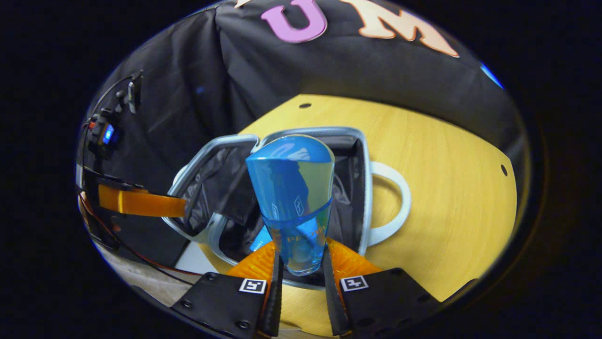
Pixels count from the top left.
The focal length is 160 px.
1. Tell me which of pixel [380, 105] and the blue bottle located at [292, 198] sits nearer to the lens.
The blue bottle located at [292, 198]
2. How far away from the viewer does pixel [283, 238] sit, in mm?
81 mm
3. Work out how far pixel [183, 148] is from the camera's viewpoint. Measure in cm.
65.0 cm
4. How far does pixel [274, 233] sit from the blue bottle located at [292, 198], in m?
0.033 m
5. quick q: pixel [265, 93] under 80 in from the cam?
Yep
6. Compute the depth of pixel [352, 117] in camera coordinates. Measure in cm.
47.2 cm
